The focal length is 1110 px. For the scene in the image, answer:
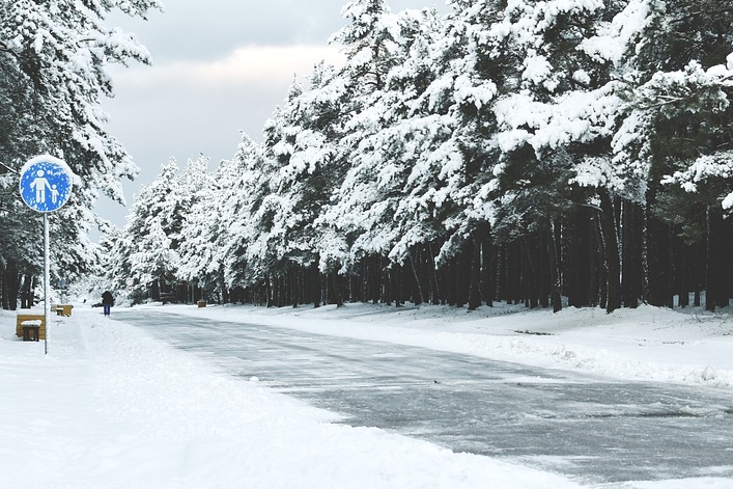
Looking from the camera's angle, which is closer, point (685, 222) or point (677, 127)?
point (677, 127)

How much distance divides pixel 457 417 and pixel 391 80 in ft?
126

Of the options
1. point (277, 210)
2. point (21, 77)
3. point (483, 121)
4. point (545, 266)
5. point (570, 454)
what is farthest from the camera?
point (277, 210)

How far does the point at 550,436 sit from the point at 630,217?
32.0 metres

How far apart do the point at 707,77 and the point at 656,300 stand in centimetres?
2605

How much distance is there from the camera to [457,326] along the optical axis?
39.9m

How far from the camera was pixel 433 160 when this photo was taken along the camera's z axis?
136 feet

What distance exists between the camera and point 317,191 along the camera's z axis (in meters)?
65.7

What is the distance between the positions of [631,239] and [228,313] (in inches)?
1479

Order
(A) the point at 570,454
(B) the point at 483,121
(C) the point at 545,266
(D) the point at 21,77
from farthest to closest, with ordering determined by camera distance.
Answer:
(C) the point at 545,266 → (B) the point at 483,121 → (D) the point at 21,77 → (A) the point at 570,454

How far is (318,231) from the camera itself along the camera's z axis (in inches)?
2585

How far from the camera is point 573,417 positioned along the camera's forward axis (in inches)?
444

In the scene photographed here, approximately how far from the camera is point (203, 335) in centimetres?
3309

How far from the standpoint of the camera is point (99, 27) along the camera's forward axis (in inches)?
1128

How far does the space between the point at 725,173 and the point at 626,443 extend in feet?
64.0

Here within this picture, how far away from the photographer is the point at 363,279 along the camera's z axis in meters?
78.3

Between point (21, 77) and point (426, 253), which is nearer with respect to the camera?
point (21, 77)

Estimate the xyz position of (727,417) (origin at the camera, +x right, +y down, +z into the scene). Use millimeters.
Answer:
(3572, 1707, 11071)

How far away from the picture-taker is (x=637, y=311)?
33.6 metres

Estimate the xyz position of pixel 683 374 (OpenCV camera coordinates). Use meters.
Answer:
(4.61, 1.88, 16.22)

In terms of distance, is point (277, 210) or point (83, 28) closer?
point (83, 28)

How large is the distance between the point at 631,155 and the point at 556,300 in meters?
11.7

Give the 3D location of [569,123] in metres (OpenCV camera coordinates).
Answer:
(5.78, -3.45, 31.29)
